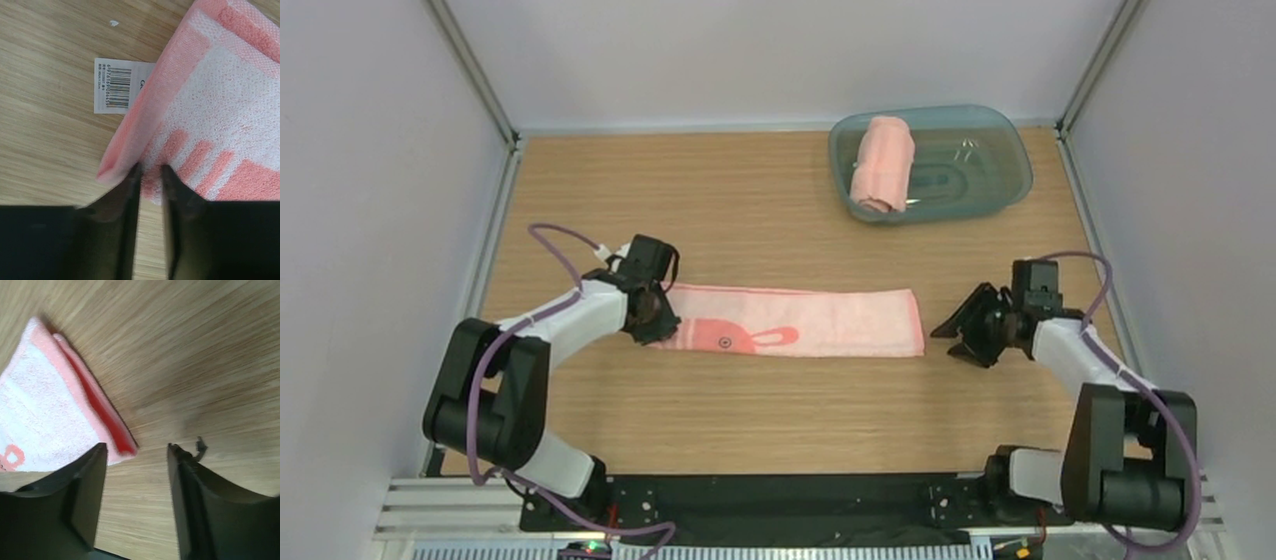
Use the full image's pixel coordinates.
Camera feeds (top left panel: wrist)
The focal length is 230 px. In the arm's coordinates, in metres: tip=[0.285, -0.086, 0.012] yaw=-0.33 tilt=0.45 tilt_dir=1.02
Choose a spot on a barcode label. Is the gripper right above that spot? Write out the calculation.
Barcode label: pixel (113, 84)
Where the gripper would land: (152, 169)
Gap right in the image ≈ -0.022 m
Gap up in the image ≈ 0.054 m
Image right, in the arm's axes = (cos(yaw), sin(yaw)) = (cos(-0.33), sin(-0.33)) = (0.946, -0.324)
Image up, in the arm's axes = (-sin(yaw), cos(yaw)) = (0.324, 0.946)
Move = gap right · image right + gap up · image up = -0.022 · (0.946, -0.324) + 0.054 · (0.324, 0.946) = (-0.003, 0.058) m
Goal = tip + move = (0.285, -0.086) + (-0.003, 0.058) = (0.282, -0.028) m
Distance to move = √((-0.003)² + 0.058²) = 0.058 m
Lined up (within 0.02 m)? 0.058 ≥ 0.02, so no
